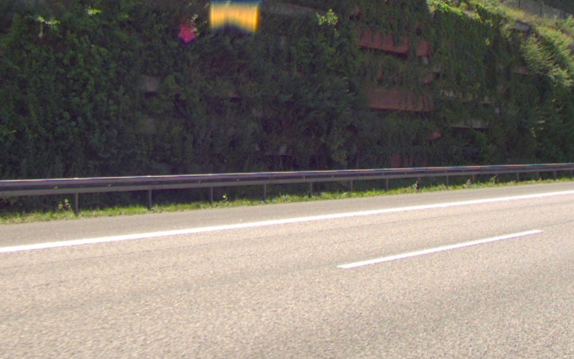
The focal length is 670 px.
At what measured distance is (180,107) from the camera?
799 inches

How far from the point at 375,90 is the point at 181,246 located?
19.5m

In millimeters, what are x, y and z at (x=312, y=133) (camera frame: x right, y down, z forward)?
(855, -1600, 24267)

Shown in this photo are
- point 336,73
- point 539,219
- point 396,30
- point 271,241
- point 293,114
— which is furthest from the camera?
point 396,30

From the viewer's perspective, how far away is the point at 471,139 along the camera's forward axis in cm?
3280

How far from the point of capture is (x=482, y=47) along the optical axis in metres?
35.1

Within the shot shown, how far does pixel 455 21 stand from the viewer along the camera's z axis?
110 ft

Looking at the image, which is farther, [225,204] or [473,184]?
[473,184]

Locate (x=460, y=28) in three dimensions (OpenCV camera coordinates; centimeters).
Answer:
(835, -713, 3390)

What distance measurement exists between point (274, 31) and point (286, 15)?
2.27 ft

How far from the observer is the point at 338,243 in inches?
399

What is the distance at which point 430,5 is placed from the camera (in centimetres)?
3163

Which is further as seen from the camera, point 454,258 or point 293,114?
point 293,114

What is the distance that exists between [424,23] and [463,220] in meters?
19.6

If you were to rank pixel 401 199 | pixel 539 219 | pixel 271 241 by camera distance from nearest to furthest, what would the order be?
pixel 271 241 → pixel 539 219 → pixel 401 199

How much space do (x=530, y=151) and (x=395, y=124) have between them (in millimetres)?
12097

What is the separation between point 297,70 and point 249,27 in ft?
10.2

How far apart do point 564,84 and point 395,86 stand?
1544cm

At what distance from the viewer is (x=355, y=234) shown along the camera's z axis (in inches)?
441

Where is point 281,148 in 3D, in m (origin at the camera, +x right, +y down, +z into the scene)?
(-0.22, -1.01, 23.16)

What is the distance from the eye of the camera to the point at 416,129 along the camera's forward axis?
2960 centimetres

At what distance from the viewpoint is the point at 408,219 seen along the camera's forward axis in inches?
535

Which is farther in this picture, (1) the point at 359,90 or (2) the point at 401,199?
(1) the point at 359,90
